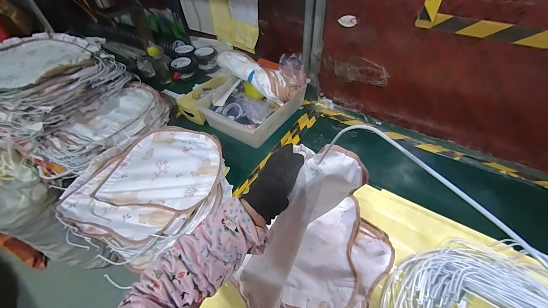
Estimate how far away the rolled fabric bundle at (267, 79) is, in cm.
107.4
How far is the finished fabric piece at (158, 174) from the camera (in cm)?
86.9
